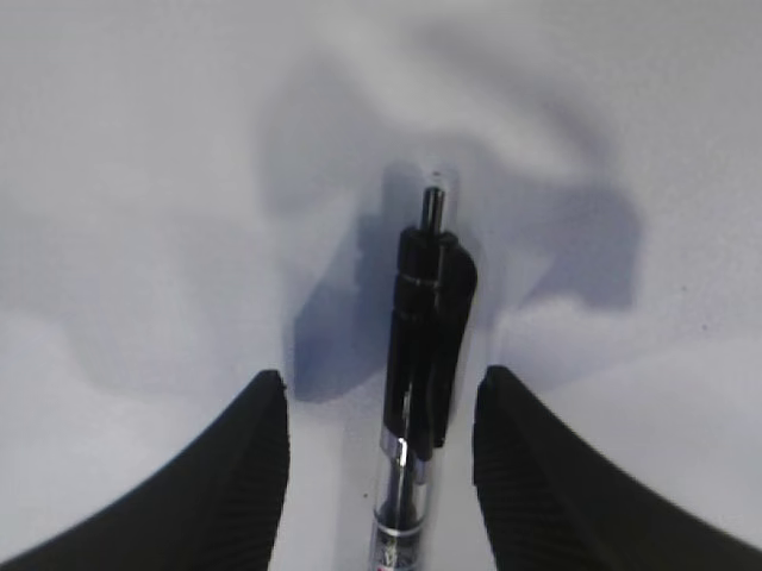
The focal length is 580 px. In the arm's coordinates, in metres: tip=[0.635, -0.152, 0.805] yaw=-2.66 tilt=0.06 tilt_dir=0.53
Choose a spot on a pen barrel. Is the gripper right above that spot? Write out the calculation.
Pen barrel: pixel (419, 380)
Where the gripper would land: (377, 381)
Gap right in the picture ~ 0.009 m
Gap up in the picture ~ 0.002 m
Picture right, in the arm's axes = (cos(yaw), sin(yaw)) = (cos(-2.66), sin(-2.66)) = (-0.886, -0.463)
Picture up, in the arm's axes = (-sin(yaw), cos(yaw)) = (0.463, -0.886)
Move = gap right * picture right + gap up * picture up = 0.009 * (-0.886, -0.463) + 0.002 * (0.463, -0.886) = (-0.007, -0.006) m
Goal = tip + move = (0.635, -0.152) + (-0.007, -0.006) = (0.628, -0.158) m
Distance to move = sqrt((-0.007)**2 + (-0.006)**2) = 0.009 m
Lined up (within 0.02 m)? 0.009 < 0.02, so yes
